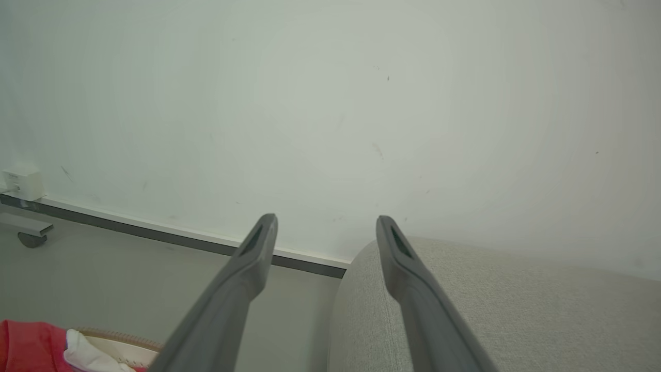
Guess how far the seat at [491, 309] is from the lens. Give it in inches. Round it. About 12 in.
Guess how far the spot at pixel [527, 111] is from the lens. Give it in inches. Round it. About 22 in.
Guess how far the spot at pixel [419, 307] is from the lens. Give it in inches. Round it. About 3 in.
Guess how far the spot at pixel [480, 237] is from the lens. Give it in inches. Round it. About 28 in.
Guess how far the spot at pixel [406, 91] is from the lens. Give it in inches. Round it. About 23 in.
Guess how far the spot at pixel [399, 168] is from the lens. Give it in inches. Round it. About 26 in.
